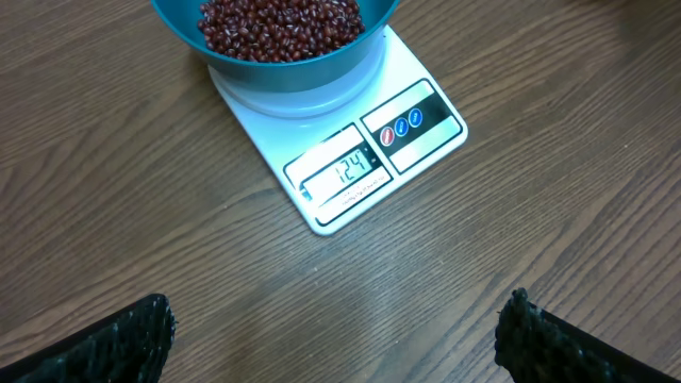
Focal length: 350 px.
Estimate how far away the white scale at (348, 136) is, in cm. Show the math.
Actual size ≈ 15.0 cm
Opposite edges: (264, 155), (413, 54)
Apparent size = sqrt((413 - 264)^2 + (155 - 54)^2) = 180 px
Depth = focal length * actual size / apparent size = 350 * 15.0 / 180 = 29.2 cm
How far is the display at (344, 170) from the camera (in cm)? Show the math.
Actual size ≈ 5.2 cm
Opposite edges: (310, 194), (366, 157)
Apparent size = sqrt((366 - 310)^2 + (194 - 157)^2) = 67 px
Depth = focal length * actual size / apparent size = 350 * 5.2 / 67 = 27.2 cm
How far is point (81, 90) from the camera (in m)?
0.300
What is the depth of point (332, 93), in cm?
26.2
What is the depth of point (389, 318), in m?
0.258
